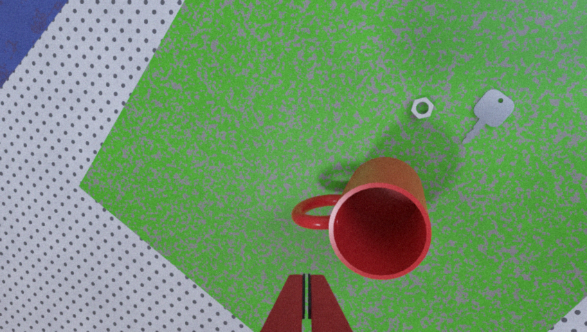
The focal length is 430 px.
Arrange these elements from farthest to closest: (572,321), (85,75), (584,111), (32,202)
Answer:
(32,202), (85,75), (572,321), (584,111)

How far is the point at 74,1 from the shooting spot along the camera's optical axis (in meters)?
0.427

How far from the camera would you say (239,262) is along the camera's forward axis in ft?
1.416

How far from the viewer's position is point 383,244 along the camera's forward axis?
0.342m

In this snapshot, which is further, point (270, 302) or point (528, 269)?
point (270, 302)

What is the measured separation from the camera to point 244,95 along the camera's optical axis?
0.401m

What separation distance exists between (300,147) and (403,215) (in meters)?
0.110

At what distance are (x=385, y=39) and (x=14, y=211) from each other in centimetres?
44.2

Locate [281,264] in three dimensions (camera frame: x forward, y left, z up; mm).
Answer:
(421, 12, -96)

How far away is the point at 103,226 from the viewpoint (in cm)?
46.4

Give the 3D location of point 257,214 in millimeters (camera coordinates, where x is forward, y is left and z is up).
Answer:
(418, 34, -47)

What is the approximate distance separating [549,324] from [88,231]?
458mm

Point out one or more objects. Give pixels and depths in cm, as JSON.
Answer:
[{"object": "key", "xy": [490, 112], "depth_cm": 35.0}, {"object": "mug", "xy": [375, 219], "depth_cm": 38.7}, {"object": "nut", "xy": [427, 113], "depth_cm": 35.7}]

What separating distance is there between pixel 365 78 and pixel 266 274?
0.211 meters

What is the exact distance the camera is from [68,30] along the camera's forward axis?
17.08 inches

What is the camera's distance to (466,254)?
1.238 feet

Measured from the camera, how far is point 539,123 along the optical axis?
0.346m

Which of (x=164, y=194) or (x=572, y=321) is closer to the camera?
(x=572, y=321)
